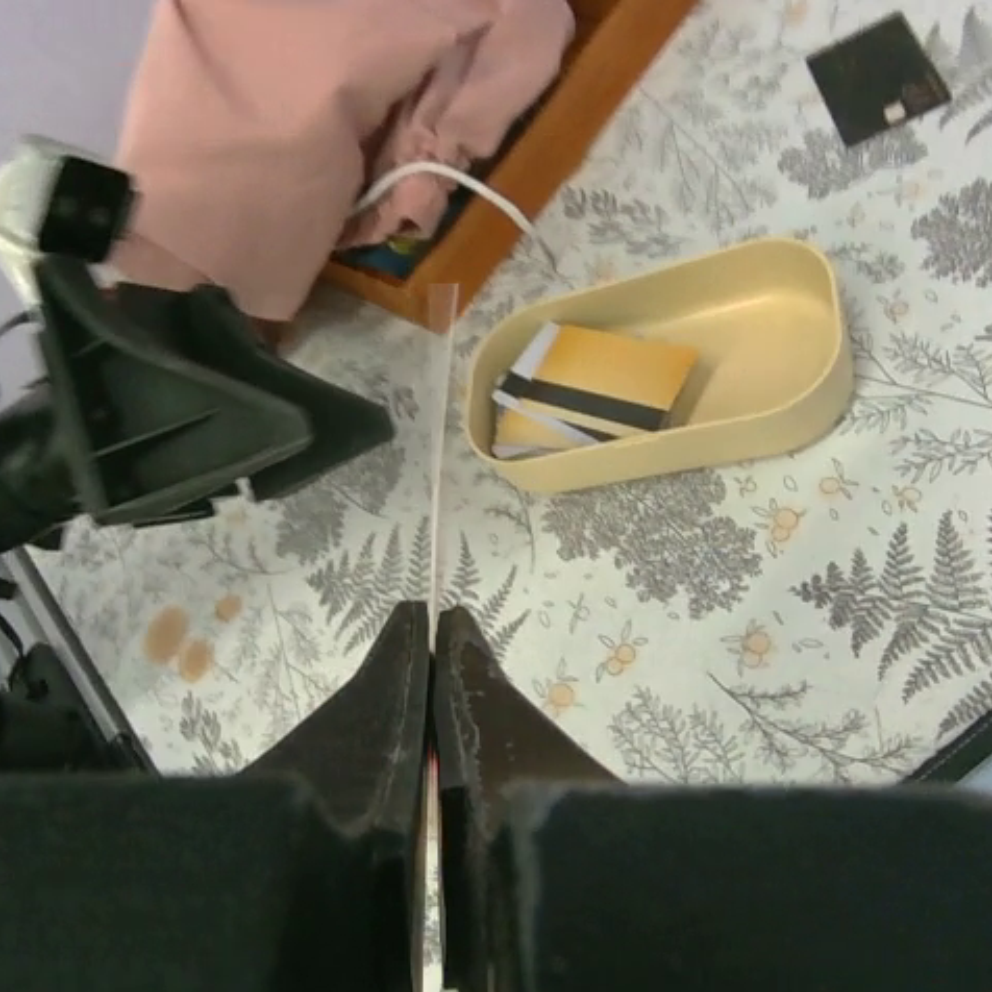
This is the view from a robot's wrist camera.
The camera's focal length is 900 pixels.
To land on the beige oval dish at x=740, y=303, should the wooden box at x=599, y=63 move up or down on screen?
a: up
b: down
b
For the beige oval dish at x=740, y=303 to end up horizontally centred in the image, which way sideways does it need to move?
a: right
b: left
b
